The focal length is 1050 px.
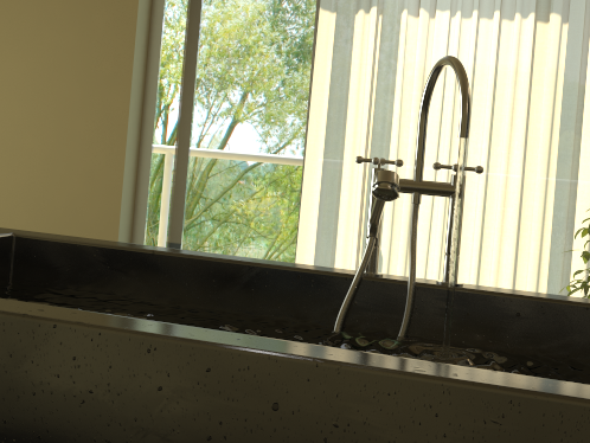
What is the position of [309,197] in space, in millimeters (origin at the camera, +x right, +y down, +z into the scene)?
(60, -104, 4475)

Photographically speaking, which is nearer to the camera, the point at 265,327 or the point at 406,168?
the point at 265,327

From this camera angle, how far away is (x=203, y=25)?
478cm

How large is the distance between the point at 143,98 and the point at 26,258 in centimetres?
253

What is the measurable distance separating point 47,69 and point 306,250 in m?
1.48

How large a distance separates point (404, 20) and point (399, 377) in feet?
10.8

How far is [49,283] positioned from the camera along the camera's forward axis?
2.39 meters

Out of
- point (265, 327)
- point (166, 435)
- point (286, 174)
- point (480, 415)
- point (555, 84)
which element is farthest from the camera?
point (286, 174)

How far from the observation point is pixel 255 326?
2.13 metres

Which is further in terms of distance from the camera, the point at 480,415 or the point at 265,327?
the point at 265,327

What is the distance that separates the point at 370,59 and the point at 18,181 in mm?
1740

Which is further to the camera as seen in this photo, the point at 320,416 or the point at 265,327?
the point at 265,327

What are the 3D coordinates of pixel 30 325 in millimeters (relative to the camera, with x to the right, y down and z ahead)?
(-341, 134, 1341)

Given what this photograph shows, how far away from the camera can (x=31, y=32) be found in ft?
15.7

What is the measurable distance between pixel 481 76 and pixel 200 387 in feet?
10.6

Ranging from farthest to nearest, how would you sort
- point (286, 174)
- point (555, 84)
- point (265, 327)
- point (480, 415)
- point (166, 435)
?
point (286, 174), point (555, 84), point (265, 327), point (166, 435), point (480, 415)

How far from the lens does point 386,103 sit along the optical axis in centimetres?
439

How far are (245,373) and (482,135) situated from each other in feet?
10.4

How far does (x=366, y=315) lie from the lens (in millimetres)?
2227

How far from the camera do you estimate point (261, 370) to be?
127 centimetres

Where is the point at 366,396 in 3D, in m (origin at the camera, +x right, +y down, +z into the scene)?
(0.08, 0.20, 1.24)

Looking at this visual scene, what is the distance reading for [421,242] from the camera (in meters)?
4.39

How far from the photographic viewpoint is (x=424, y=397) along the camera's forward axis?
4.03 ft
